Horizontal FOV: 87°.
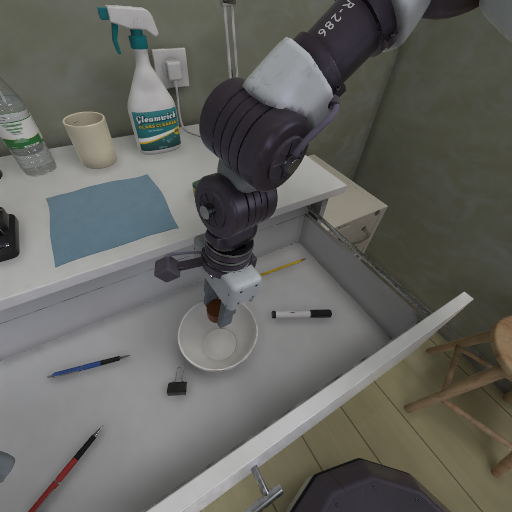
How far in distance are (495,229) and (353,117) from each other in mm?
681

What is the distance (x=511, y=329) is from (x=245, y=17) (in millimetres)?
1165

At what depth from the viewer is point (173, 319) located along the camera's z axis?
595mm

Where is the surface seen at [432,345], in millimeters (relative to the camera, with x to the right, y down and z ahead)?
(817, 415, 1254)

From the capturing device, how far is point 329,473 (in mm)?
762

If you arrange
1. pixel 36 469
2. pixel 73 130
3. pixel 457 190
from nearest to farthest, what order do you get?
pixel 36 469
pixel 73 130
pixel 457 190

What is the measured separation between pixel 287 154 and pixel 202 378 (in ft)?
1.461

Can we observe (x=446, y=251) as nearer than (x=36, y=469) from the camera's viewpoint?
No

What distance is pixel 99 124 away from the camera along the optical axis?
556 millimetres

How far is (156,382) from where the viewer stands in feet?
1.658

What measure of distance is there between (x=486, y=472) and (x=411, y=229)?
0.928 m

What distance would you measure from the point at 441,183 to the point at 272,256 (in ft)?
2.645

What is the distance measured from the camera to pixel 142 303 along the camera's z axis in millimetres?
614

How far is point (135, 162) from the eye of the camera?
639 millimetres

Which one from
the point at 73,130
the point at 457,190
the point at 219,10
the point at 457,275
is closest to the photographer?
the point at 73,130

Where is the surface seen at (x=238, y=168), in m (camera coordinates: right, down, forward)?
(-0.015, -0.077, 0.238)

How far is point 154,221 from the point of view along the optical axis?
50.1cm

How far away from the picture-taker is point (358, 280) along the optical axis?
621mm

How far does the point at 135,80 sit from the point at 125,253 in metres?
0.381

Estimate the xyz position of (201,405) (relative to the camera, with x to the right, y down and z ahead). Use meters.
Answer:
(-0.097, 0.267, 0.484)

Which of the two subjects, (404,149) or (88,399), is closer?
(88,399)

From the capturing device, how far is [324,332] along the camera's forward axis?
59.4 centimetres

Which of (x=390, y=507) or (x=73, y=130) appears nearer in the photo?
(x=73, y=130)
